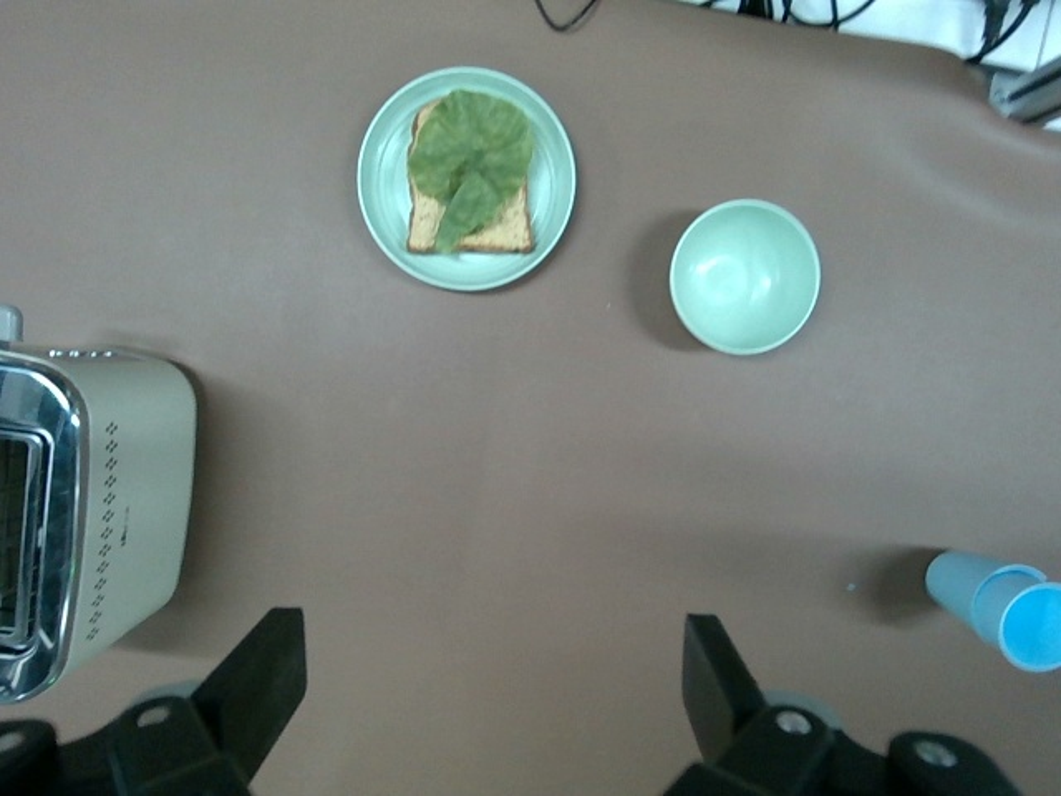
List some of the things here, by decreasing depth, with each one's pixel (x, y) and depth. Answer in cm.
- mint green bowl: [745, 276]; 61.3 cm
- mint green plate: [383, 196]; 59.3 cm
- bread slice: [513, 232]; 58.9 cm
- green lettuce leaf: [471, 155]; 57.8 cm
- blue plastic cup: [1012, 607]; 54.3 cm
- white toaster: [96, 446]; 45.6 cm

